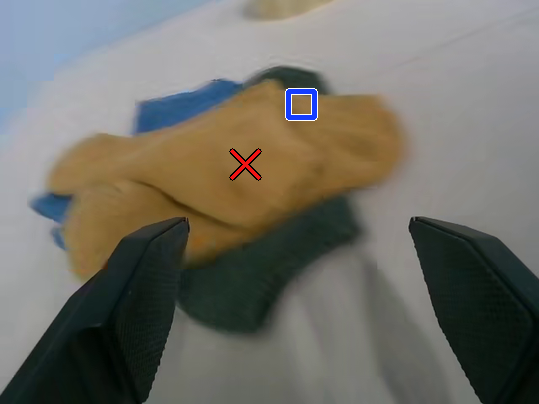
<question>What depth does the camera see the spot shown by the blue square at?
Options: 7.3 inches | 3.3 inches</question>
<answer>7.3 inches</answer>
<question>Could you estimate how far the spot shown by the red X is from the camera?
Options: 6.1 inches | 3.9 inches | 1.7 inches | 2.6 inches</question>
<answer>6.1 inches</answer>
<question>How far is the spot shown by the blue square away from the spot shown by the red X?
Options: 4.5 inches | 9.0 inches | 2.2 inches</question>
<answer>2.2 inches</answer>
